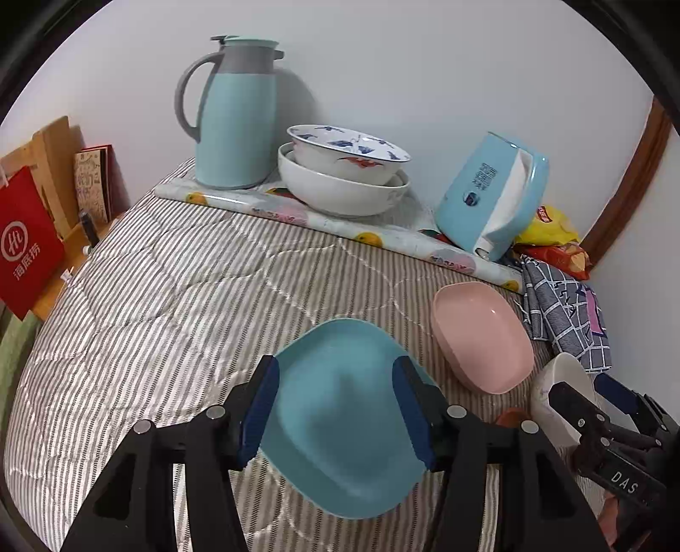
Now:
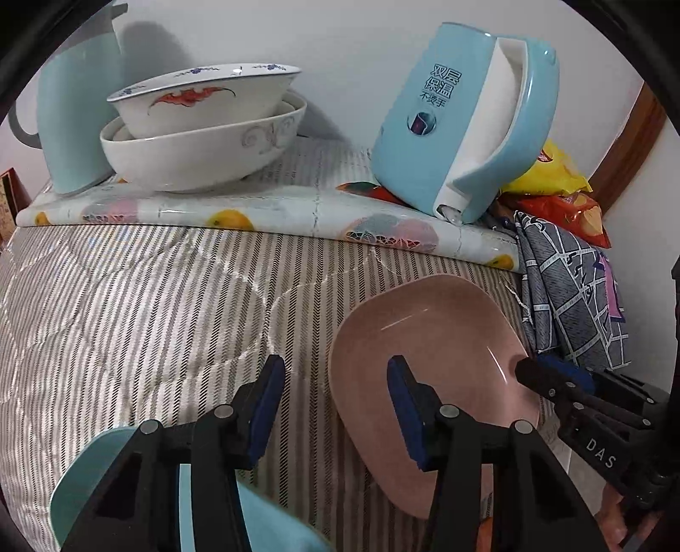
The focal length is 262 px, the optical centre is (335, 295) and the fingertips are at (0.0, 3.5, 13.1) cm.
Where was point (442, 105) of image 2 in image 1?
[484, 189]
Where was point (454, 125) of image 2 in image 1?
[489, 202]
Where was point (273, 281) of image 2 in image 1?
[394, 275]
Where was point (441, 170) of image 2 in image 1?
[479, 228]
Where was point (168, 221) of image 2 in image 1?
[328, 230]
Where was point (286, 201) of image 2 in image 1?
[398, 233]
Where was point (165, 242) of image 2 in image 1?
[325, 242]
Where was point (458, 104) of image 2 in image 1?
[492, 190]
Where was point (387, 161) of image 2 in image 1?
[449, 219]
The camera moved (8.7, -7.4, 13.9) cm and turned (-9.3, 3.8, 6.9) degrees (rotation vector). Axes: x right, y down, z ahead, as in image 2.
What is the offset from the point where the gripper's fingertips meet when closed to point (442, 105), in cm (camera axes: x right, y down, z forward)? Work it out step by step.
Match in image 1: (484, 189)
Lens distortion: too large to triangulate
Depth ≈ 15.8 cm
Right of the camera ≈ 8.7 cm
Down from the camera ≈ -15.5 cm
Offset = (right, down, depth) − fingertips = (8.7, -15.5, 15.8) − (0.0, 3.5, 13.1) = (8.7, -19.0, 2.7) cm
Would the fingertips close on that exact spot? no
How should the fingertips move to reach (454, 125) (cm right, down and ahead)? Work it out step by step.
Match in image 1: (489, 202)
Lens distortion: too large to triangulate
Depth ≈ 16.1 cm
Right of the camera ≈ 9.5 cm
Down from the camera ≈ -13.6 cm
Offset = (right, down, depth) − fingertips = (9.5, -13.6, 16.1) − (0.0, 3.5, 13.1) = (9.5, -17.1, 3.0) cm
Would the fingertips close on that exact spot? no
